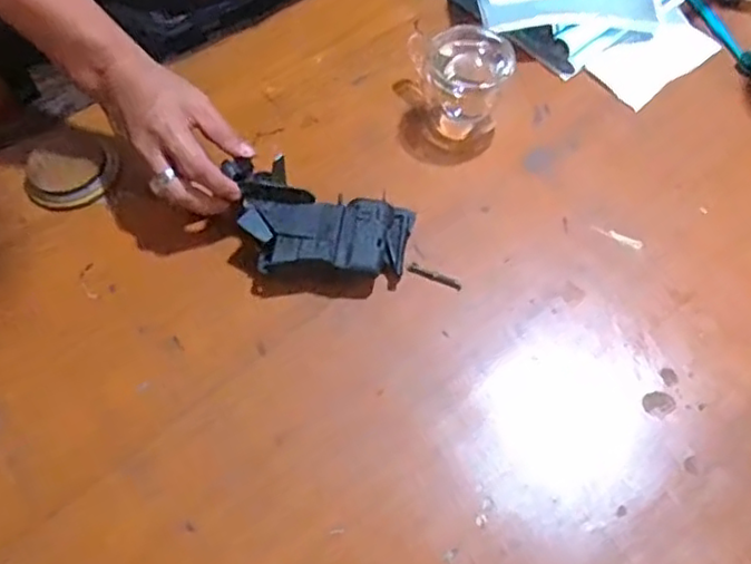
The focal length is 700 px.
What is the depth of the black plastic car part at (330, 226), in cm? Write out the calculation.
Edges: (237, 214), (415, 219)
Physical span ~ 15.7 cm
Span in pixels = sqrt((415 - 237)**2 + (219 - 214)**2) = 178 px
Distance = focal length * physical span / span in pixels = 700 * 15.7 / 178 = 61.7 cm
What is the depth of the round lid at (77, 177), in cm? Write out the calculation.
Edges: (24, 169), (119, 169)
Physical span ~ 9.0 cm
Span in pixels = 119 - 24 = 95 px
Distance = focal length * physical span / span in pixels = 700 * 9.0 / 95 = 66.3 cm
